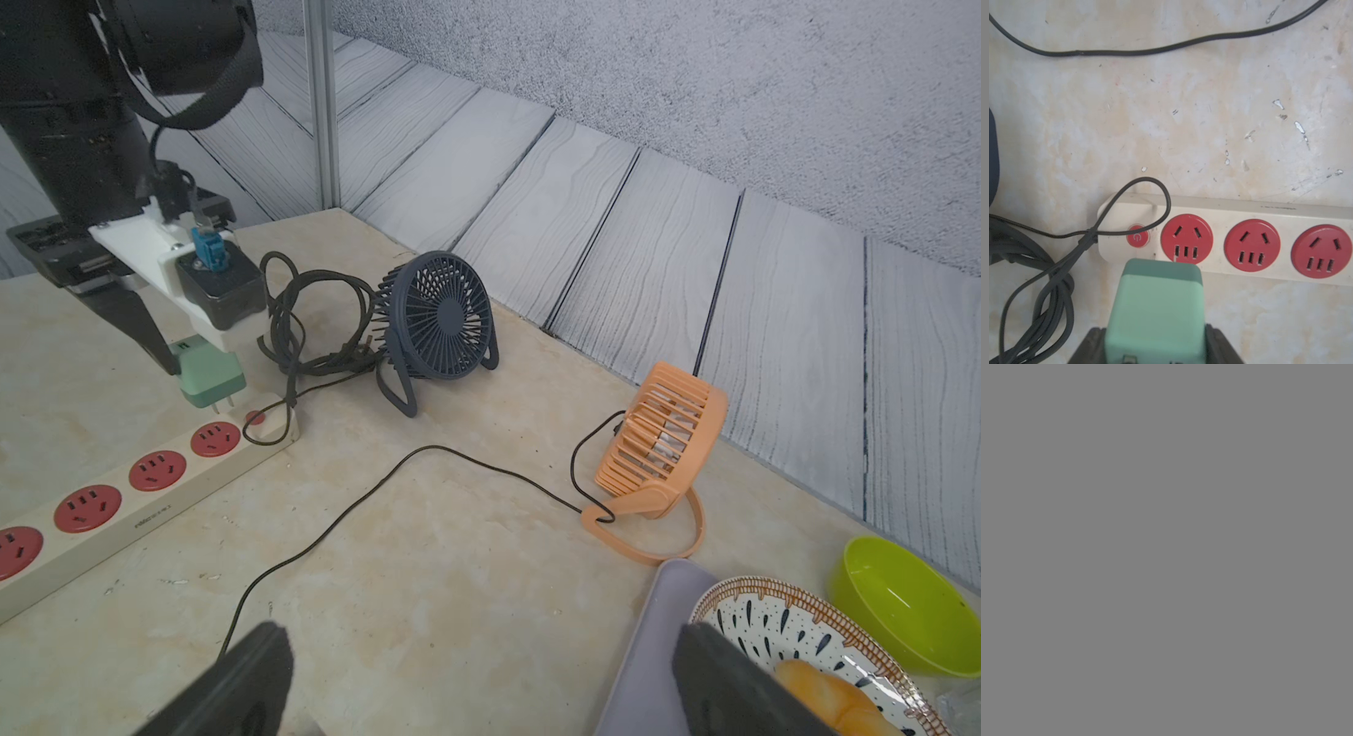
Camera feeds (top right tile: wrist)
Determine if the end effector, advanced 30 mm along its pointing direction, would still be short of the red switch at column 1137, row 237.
Yes.
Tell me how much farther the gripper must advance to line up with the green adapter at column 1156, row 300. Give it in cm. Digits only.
0.5
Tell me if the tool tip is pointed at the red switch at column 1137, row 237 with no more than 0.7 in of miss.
Yes.
